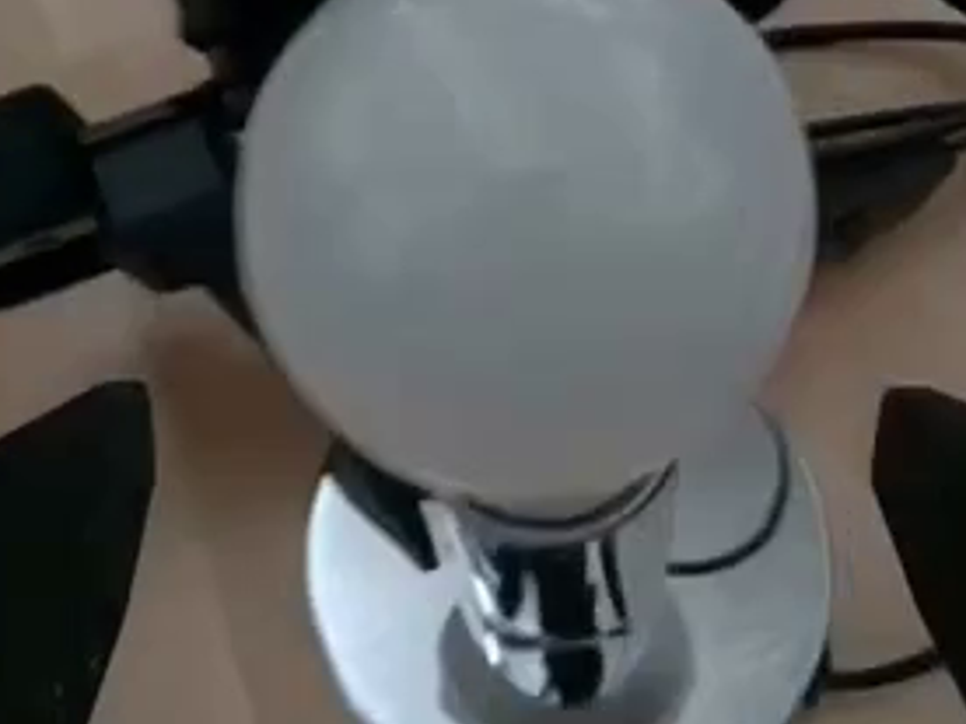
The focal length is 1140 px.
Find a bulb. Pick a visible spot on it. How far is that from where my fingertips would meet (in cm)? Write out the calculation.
Where the fingertips would meet: at (515, 419), depth ≈ 10.9 cm
Bulb: at (526, 215), depth ≈ 9.4 cm
Ahead = object depth - fingertip depth = 9.4 - 10.9 = -1.5 cm
Right of the fingertips ≈ -0.1 cm
Down from the fingertips ≈ -1.9 cm
Straight-line distance = sqrt(ahead^2 + right^2 + down^2) = sqrt((-1.5)^2 + (-0.1)^2 + (-1.9)^2) = 2.4 cm
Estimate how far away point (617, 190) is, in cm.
9.3
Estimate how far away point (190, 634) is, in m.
0.227
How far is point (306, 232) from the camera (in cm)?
9.8
